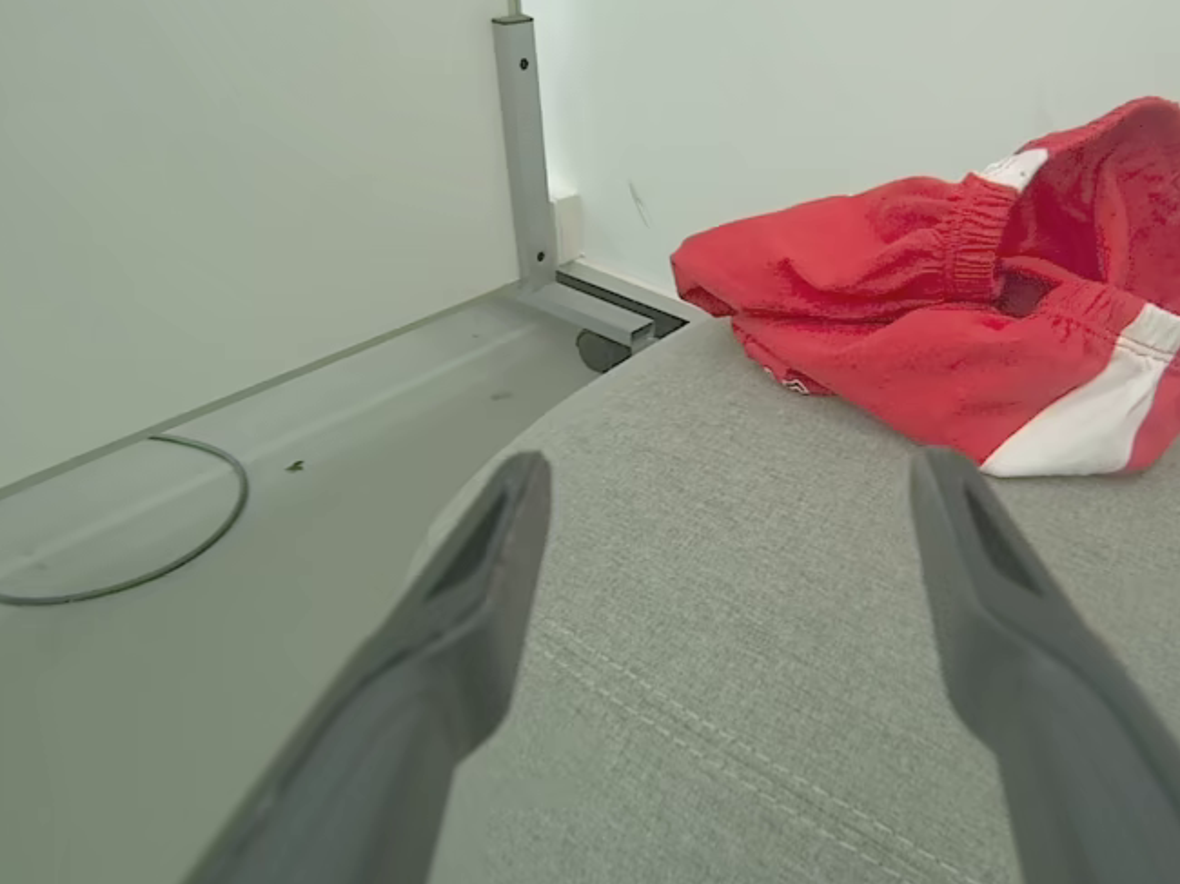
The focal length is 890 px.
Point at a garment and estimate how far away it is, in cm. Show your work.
Location: (990, 289)
Opposite edges: (937, 181), (1026, 474)
Span in the image = √((1026 - 937)² + (474 - 181)²) = 306 px
Real span ≈ 11.2 cm
Depth = focal length · real span / span in the image = 890 · 11.2 / 306 = 32.6 cm
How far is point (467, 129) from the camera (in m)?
0.93
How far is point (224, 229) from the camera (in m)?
0.78
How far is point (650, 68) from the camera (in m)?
0.94
